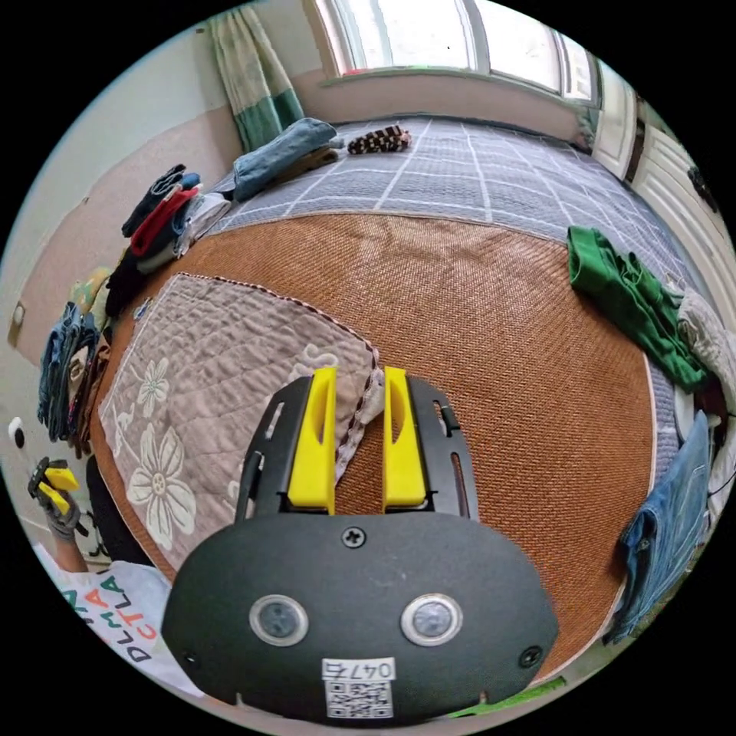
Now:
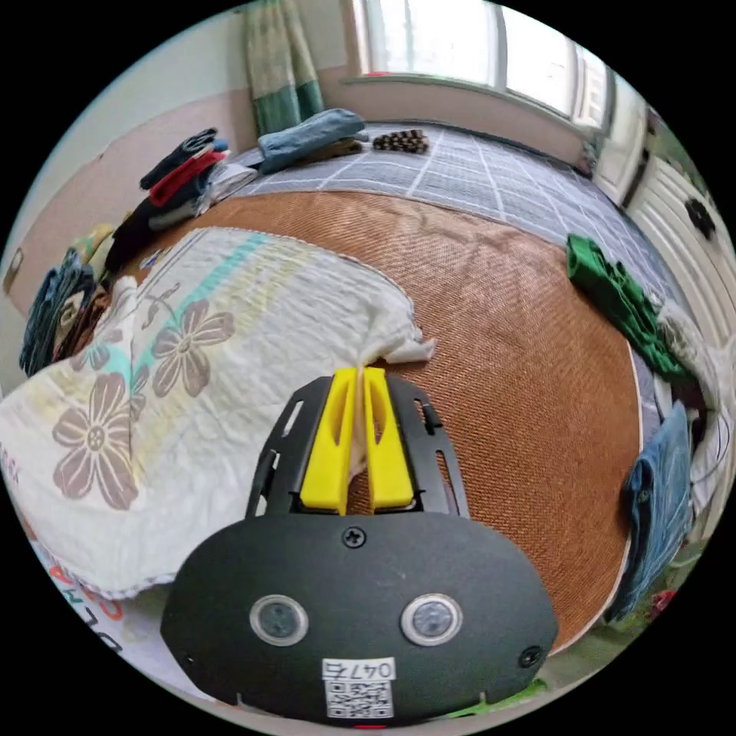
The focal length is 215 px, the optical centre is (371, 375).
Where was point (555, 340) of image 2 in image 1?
[546, 382]
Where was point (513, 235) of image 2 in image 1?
[499, 239]
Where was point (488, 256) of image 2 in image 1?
[464, 275]
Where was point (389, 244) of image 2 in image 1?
[343, 282]
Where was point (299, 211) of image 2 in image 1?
[261, 249]
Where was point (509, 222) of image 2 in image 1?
[496, 222]
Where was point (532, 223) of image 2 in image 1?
[524, 217]
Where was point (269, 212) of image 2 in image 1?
[236, 253]
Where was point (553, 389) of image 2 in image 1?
[534, 451]
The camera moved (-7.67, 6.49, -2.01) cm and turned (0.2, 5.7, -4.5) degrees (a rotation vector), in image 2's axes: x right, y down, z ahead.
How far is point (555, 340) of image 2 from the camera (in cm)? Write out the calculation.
In image 1: (546, 382)
Lens distortion: too large to triangulate
Depth by eye ≈ 21.3 cm
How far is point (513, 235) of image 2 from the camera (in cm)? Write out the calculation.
In image 1: (499, 239)
Lens distortion: too large to triangulate
Depth by eye ≈ 29.6 cm
